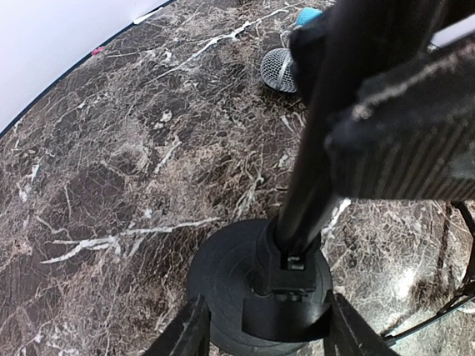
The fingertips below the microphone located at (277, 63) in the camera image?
Yes
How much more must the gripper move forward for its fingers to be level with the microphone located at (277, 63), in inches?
9.8 inches
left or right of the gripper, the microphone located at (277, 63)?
Right
